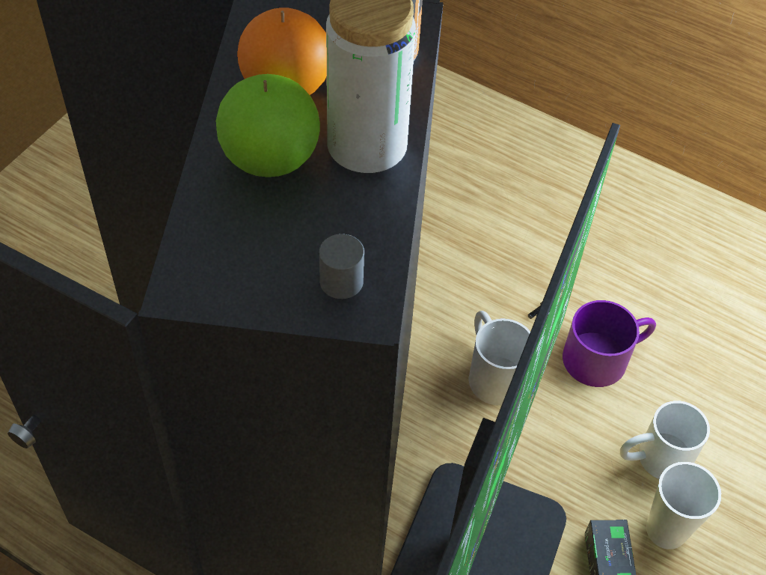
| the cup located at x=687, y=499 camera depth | 1.3 m |
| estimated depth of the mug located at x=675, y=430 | 1.4 m |
